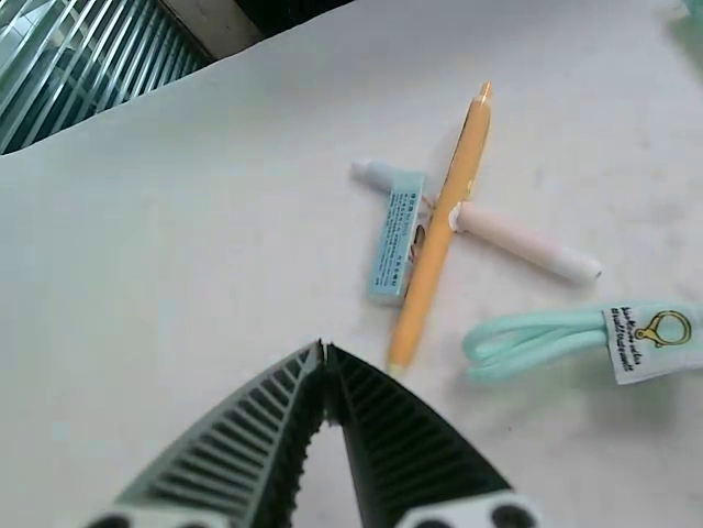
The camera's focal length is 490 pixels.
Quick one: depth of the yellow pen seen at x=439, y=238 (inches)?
Close to 8.0 inches.
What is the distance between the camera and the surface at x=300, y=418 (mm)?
The surface at x=300, y=418 sits about 104 millimetres away.
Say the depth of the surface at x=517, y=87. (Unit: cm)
25.2 centimetres, roughly.
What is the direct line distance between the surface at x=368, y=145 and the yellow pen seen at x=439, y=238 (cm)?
Straight line: 9.1 centimetres.
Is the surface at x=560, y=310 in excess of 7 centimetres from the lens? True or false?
True.
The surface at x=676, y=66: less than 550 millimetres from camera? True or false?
True.
